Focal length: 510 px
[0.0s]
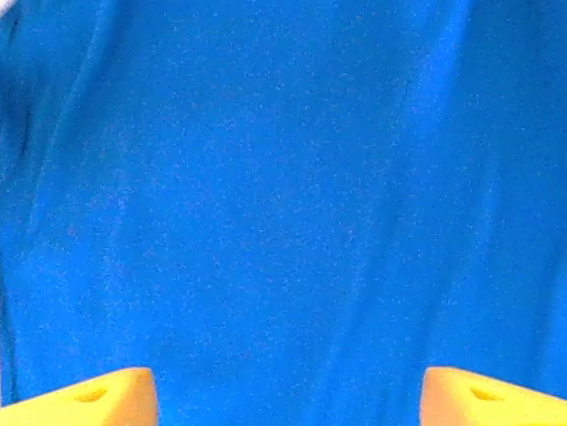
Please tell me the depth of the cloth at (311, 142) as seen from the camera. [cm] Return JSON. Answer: {"result_cm": 25.8}
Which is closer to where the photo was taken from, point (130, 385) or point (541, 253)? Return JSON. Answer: {"result": "point (130, 385)"}
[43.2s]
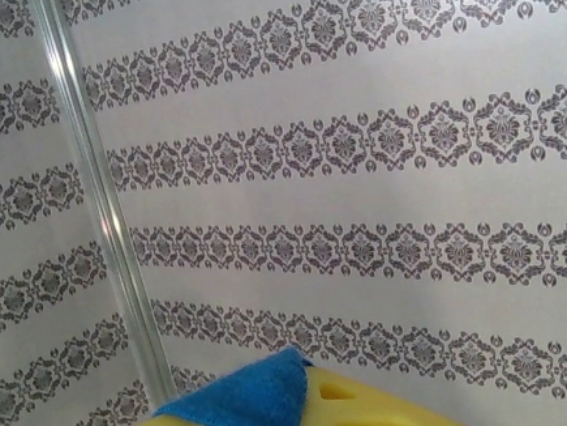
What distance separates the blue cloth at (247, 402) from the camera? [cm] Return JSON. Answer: {"result_cm": 7.7}
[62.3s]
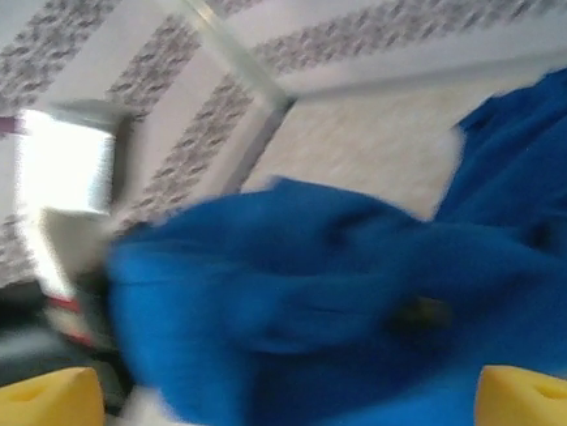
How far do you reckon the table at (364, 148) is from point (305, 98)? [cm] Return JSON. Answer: {"result_cm": 23.9}
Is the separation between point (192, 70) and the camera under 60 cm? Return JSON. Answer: {"result": false}
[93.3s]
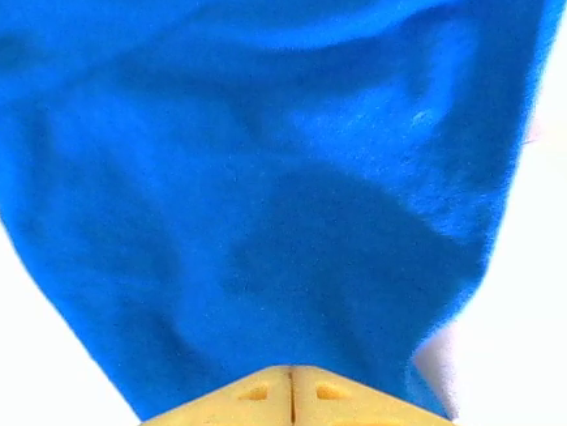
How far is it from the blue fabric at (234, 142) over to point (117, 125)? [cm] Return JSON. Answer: {"result_cm": 3.9}
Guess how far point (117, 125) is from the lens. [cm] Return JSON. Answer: {"result_cm": 16.1}
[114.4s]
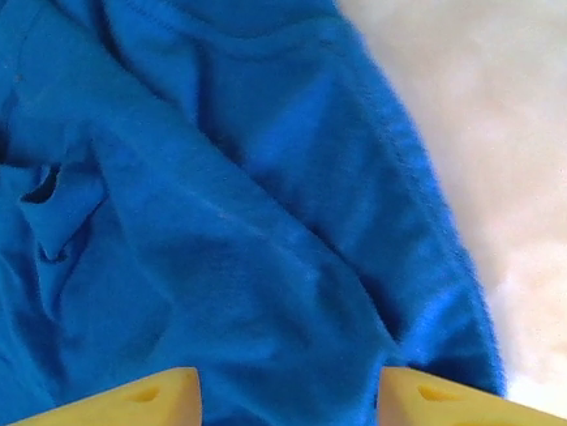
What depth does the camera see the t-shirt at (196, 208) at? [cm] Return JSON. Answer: {"result_cm": 15.8}
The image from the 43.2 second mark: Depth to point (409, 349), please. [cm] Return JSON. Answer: {"result_cm": 65.2}
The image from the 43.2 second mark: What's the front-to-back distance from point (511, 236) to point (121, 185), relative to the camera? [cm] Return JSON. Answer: {"result_cm": 31.4}
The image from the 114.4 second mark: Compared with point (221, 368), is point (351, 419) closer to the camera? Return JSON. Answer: {"result": true}
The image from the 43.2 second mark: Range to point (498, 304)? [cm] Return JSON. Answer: {"result_cm": 56.7}
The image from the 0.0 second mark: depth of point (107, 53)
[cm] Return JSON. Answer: {"result_cm": 35.1}
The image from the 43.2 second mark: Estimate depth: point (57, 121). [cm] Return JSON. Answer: {"result_cm": 80.5}
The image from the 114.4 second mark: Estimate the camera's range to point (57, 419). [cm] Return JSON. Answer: {"result_cm": 7.2}
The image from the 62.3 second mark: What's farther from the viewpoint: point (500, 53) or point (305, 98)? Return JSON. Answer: {"result": "point (305, 98)"}
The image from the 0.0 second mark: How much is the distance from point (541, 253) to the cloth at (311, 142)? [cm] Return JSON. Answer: {"result_cm": 11.8}
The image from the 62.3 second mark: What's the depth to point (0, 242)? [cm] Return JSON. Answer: {"result_cm": 68.5}
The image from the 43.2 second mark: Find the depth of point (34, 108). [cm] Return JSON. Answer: {"result_cm": 77.6}
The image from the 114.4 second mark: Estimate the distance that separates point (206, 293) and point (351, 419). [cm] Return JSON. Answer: {"result_cm": 5.5}
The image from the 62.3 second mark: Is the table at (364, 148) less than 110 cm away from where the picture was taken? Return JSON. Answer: {"result": true}
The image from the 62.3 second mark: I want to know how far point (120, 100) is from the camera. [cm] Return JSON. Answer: {"result_cm": 76.8}
